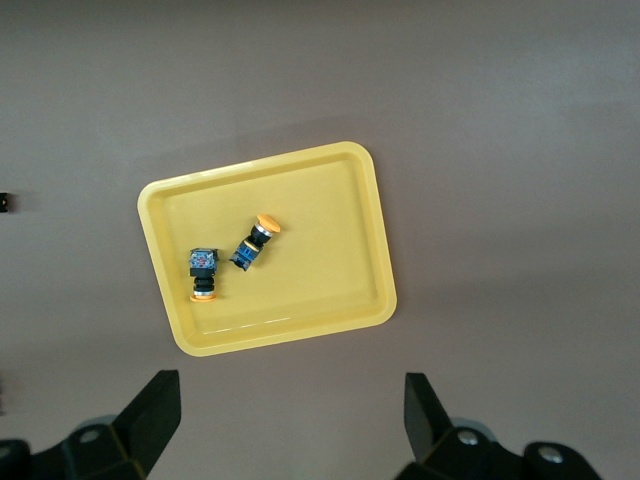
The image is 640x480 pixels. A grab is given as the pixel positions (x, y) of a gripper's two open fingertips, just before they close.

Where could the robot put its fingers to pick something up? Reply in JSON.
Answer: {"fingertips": [[187, 271], [224, 274]]}

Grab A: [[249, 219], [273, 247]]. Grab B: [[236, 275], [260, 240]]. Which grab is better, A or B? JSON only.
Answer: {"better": "A", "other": "finger_hits_object"}

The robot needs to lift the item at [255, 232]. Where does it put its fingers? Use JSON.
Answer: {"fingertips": [[243, 229], [270, 252]]}

